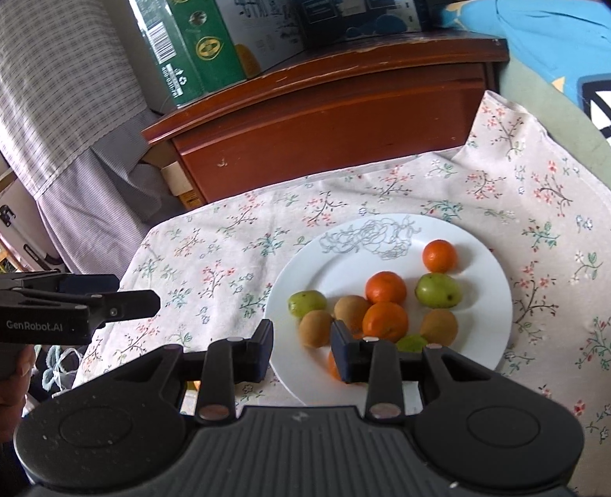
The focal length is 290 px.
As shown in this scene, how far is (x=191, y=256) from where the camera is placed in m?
0.381

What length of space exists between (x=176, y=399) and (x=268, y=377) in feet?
0.531

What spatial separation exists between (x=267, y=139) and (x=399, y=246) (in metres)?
0.219

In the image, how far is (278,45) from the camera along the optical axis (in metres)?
0.377

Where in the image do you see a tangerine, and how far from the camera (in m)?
(385,316), 0.190 m

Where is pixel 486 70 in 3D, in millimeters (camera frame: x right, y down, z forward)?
(220, -218, 254)

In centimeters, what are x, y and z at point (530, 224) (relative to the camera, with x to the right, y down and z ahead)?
(22.5, -2.6, 22.6)

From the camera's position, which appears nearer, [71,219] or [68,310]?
[68,310]

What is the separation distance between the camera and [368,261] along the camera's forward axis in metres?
0.268

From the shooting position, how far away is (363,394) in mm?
175

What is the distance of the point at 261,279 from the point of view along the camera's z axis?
0.303m

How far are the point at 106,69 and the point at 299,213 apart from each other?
0.565 m

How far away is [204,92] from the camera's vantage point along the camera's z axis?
0.309m

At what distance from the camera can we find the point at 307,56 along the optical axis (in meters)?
0.340

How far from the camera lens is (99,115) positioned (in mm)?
449

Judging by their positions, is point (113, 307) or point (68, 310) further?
point (113, 307)

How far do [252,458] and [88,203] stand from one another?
668 mm

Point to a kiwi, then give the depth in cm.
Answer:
(316,328), 20.9 cm

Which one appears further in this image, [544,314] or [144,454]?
[544,314]
